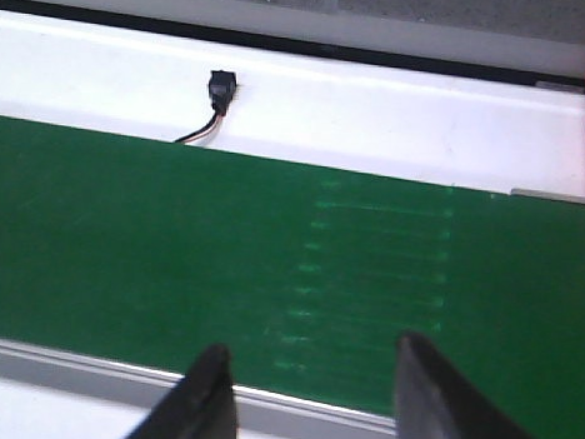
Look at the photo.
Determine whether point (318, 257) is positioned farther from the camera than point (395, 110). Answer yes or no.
no

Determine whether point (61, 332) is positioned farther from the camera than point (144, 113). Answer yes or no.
no

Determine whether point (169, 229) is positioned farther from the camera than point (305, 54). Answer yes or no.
no

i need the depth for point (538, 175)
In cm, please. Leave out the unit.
45.4

